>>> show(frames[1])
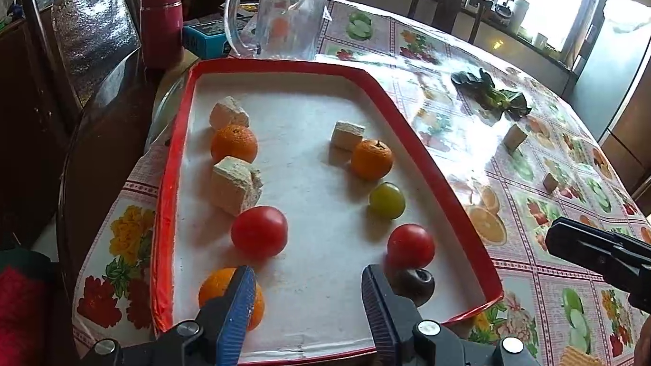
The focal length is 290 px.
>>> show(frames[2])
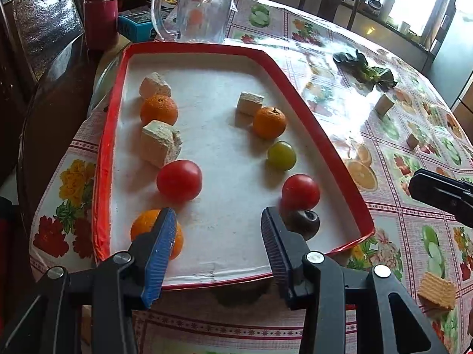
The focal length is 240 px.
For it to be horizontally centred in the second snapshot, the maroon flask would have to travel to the right.
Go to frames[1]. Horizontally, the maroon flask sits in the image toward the left.
